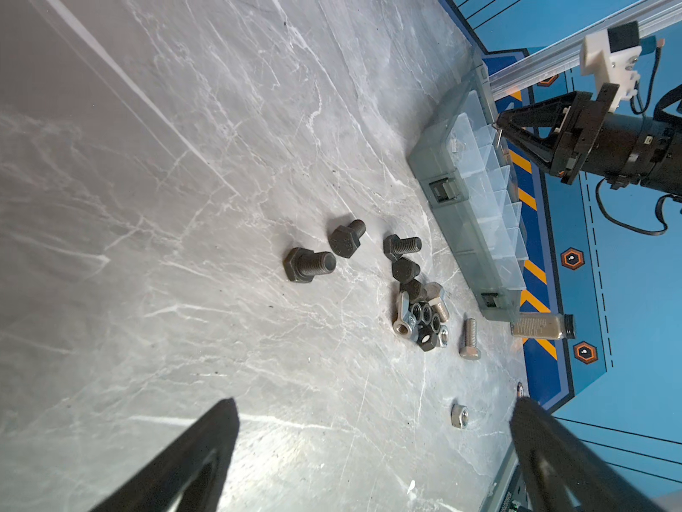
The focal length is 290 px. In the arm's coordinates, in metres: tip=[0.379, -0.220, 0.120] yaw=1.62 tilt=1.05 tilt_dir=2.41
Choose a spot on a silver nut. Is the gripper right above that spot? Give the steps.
Silver nut: at (459, 411)
Spot straight below the gripper: (226, 376)
Error right in the picture ≈ 0.284 m
Error up in the picture ≈ -0.080 m
Picture right, in the arm's axes = (cos(yaw), sin(yaw)) = (cos(1.62), sin(1.62)) = (-0.049, 0.999)
Picture up, in the arm's axes = (-sin(yaw), cos(yaw)) = (-0.999, -0.049)
Move = error right · picture right + error up · picture up = 0.284 · (-0.049, 0.999) + (-0.080) · (-0.999, -0.049) = (0.066, 0.288) m
Target = tip + move = (0.379, -0.220) + (0.066, 0.288) = (0.445, 0.068) m
Distance to move = √(0.066² + 0.288²) = 0.295 m
Lined up (within 0.02 m)? 0.295 ≥ 0.02, so no
